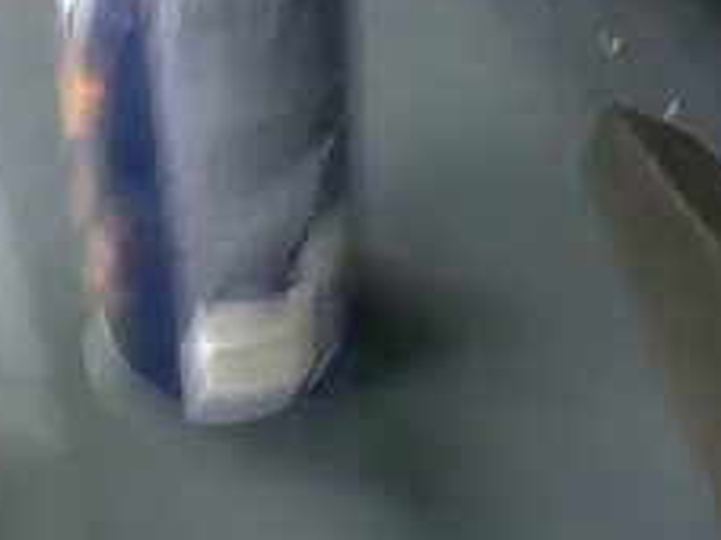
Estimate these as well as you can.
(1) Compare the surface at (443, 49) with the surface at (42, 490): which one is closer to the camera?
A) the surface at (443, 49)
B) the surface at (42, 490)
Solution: B) the surface at (42, 490)
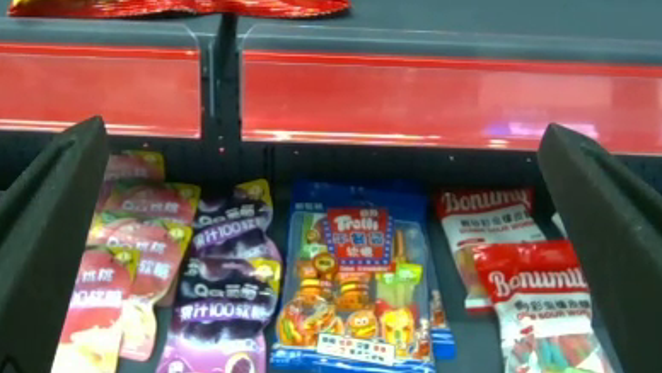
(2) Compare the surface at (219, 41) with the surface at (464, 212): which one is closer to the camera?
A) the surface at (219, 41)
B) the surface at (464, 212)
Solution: A) the surface at (219, 41)
